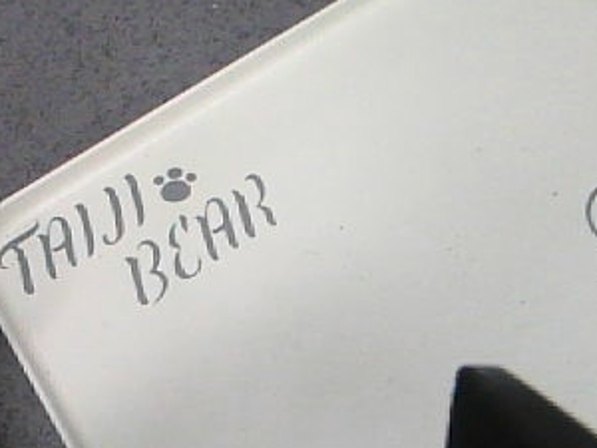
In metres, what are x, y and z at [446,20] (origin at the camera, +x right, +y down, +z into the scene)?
(0.076, -0.106, 0.523)

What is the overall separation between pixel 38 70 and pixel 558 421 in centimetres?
46.6

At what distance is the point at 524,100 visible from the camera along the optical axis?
0.504 metres

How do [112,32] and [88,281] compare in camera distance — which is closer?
[88,281]

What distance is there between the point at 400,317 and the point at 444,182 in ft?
0.237

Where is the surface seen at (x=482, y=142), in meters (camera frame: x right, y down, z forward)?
(0.089, -0.040, 0.495)

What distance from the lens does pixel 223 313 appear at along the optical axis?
46.1 cm

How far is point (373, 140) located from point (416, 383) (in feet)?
0.405

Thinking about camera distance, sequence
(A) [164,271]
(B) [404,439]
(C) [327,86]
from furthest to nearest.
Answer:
1. (C) [327,86]
2. (A) [164,271]
3. (B) [404,439]

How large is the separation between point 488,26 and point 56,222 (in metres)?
0.242

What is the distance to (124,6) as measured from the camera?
54.5 cm

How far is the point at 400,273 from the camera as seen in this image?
0.468 m

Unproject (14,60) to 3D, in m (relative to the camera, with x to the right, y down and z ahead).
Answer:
(-0.157, -0.091, 0.532)

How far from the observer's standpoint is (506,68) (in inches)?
20.13

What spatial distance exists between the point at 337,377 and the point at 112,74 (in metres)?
0.205

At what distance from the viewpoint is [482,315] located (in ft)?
1.503

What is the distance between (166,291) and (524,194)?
0.175m

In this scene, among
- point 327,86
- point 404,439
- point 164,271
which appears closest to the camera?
point 404,439

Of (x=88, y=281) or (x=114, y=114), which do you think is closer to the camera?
(x=88, y=281)

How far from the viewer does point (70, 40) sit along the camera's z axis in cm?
53.7

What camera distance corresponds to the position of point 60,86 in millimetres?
523

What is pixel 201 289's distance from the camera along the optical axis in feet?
1.529

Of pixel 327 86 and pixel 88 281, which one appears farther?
pixel 327 86
